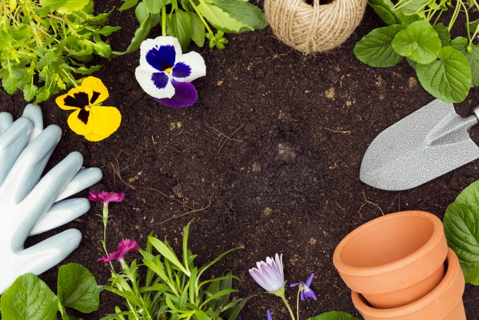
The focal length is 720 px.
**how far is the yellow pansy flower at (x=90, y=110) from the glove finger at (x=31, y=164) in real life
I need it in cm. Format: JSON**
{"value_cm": 7.6}

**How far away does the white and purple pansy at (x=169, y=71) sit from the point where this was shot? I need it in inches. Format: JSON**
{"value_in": 24.9}

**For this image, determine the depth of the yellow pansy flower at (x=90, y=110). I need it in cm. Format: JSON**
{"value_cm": 63.8}

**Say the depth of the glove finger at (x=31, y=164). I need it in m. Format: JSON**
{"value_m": 0.651}

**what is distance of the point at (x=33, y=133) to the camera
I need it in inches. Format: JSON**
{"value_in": 26.5}

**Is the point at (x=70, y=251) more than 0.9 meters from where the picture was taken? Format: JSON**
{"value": false}

